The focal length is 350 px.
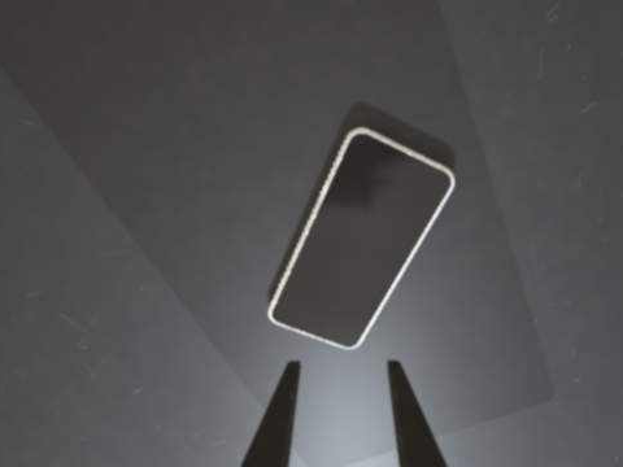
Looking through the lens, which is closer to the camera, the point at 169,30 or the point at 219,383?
the point at 169,30

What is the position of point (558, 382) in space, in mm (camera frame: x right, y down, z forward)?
(198, 119, 255)

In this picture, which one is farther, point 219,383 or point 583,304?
point 219,383

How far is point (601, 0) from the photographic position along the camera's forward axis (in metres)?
0.16

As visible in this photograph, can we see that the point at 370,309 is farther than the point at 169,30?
Yes

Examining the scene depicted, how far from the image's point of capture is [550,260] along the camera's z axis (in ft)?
0.71

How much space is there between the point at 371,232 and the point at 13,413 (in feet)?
1.08

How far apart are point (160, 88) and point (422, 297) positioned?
0.676 ft

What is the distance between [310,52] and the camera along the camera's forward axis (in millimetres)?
185

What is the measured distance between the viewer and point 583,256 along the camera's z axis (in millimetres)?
213

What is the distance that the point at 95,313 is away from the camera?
0.27 meters

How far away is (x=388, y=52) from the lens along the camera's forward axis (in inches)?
7.11

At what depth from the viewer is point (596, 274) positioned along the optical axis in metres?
0.22

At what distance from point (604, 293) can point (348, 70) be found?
23.1cm

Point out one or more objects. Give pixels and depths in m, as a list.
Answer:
- phone (360, 238): 0.214 m

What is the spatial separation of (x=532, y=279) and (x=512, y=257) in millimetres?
25

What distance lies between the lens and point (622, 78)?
0.17 metres

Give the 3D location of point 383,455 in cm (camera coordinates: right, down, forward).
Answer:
(6.6, 19.8, 30.2)
